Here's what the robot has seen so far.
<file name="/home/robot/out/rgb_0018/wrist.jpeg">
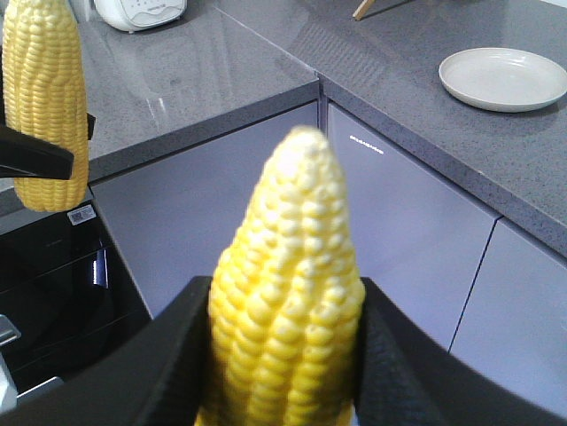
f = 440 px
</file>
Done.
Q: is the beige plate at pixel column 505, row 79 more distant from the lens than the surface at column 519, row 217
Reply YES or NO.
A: YES
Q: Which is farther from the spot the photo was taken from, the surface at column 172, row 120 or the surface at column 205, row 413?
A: surface at column 172, row 120
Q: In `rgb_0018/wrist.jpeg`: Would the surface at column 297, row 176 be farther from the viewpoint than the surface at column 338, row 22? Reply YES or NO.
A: NO
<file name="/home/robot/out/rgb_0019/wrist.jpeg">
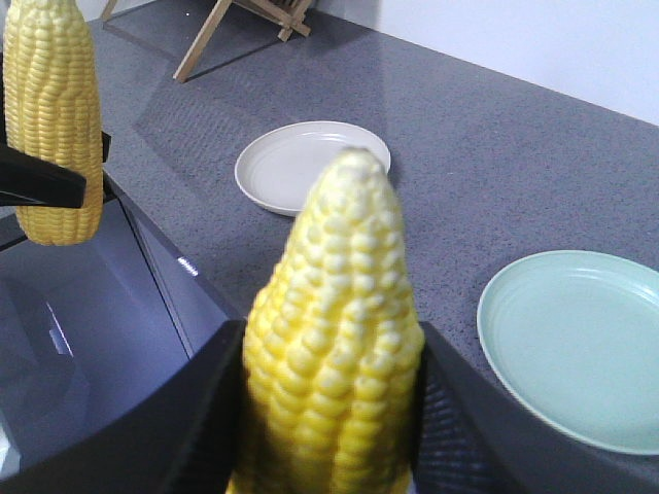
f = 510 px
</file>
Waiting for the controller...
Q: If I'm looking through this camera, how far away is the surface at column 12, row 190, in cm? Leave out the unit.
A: 26.8
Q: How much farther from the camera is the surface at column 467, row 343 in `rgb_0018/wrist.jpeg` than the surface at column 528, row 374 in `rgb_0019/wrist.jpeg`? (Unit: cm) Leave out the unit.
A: 35.1
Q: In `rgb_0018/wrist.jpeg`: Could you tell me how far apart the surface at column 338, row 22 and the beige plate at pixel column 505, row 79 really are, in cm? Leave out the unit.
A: 42.7
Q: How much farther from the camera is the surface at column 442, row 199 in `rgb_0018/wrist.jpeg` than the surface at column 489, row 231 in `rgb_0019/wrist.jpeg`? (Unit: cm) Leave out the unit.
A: 11.8
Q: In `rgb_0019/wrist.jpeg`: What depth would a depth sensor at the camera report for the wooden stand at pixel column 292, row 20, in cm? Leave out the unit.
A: 102.8
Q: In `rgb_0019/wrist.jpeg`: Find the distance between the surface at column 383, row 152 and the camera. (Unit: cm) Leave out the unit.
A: 69.5
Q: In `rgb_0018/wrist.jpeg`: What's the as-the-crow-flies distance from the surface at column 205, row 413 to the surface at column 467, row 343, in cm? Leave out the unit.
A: 80.1
